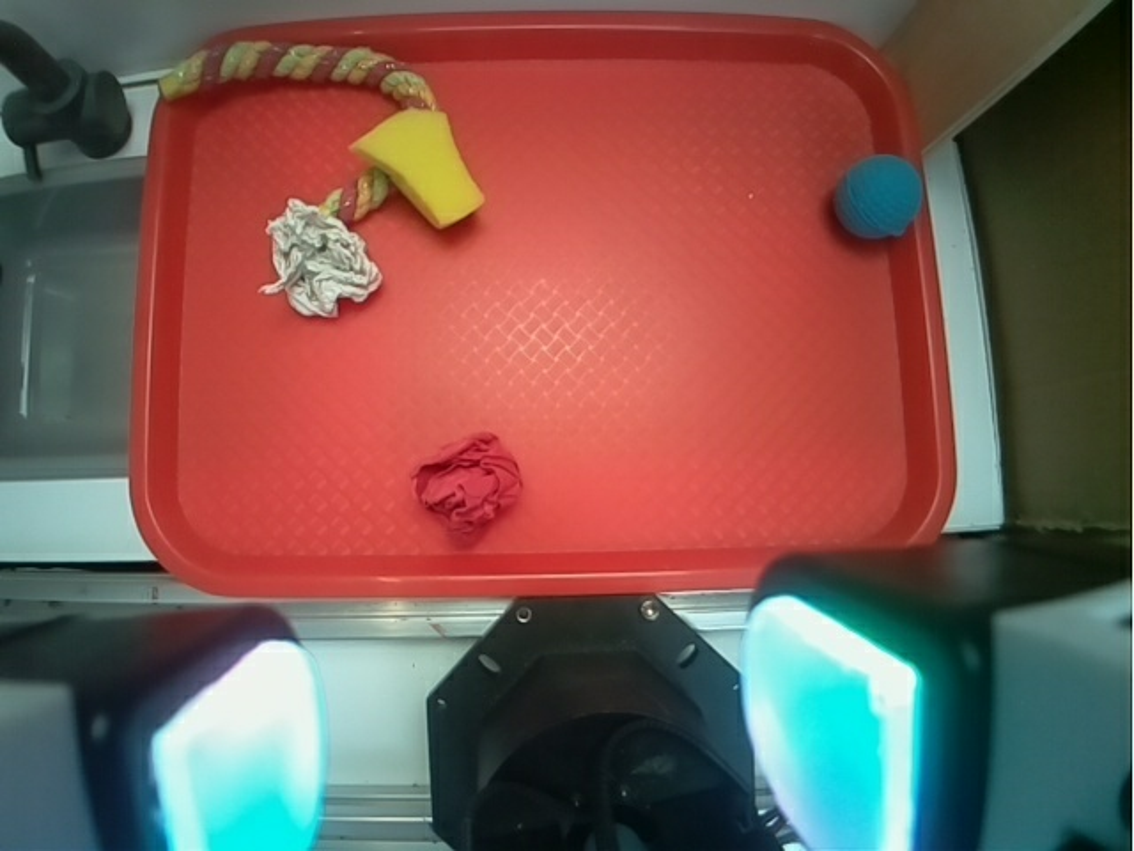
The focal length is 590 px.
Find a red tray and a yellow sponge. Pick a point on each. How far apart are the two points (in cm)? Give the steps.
Red tray: at (709, 445), depth ≈ 29.4 cm
Yellow sponge: at (424, 171), depth ≈ 27.0 cm
Gap across the image ≈ 19.0 cm
Depth gap = 29.4 - 27.0 = 2.4 cm
Distance = sqrt(gap across the image^2 + depth gap^2) = sqrt(19.0^2 + 2.4^2) = 19.2 cm
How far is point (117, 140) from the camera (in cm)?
29.7
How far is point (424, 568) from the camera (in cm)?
27.8
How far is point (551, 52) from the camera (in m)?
0.307
